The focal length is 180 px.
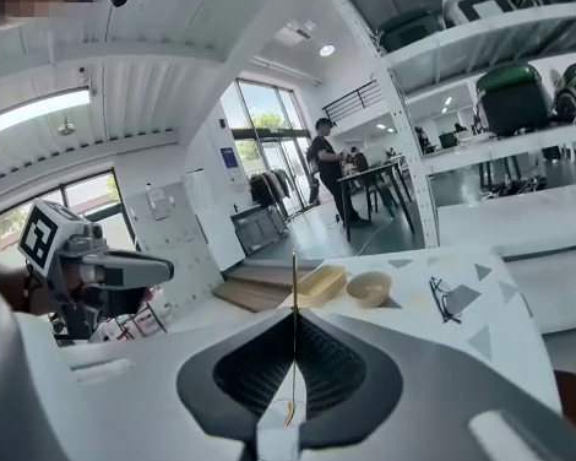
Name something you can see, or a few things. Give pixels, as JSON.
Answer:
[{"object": "spoon", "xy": [294, 321]}, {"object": "cup", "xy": [277, 439]}]

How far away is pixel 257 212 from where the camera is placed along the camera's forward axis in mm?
3455

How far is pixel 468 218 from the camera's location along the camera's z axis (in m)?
0.70

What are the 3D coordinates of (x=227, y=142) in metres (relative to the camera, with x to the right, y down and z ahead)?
(-1.294, -1.823, 3.597)

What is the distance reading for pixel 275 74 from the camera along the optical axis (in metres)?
4.57

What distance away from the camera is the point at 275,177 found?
4.09 metres

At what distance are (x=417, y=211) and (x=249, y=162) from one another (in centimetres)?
360.4

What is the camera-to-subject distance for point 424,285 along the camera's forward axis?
1.250 ft

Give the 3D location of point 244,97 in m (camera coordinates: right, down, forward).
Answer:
(-1.193, -3.470, 4.186)

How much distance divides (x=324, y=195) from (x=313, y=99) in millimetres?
3675

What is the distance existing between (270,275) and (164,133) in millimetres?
2978

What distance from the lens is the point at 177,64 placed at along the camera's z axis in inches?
56.09

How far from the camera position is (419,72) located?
1.826 feet

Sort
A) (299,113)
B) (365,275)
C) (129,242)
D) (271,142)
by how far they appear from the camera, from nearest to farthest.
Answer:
1. (365,275)
2. (129,242)
3. (271,142)
4. (299,113)

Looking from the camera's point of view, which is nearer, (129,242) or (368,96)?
(129,242)

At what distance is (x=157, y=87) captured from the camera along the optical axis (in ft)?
5.37

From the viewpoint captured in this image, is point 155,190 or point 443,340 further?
point 155,190

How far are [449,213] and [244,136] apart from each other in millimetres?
4371
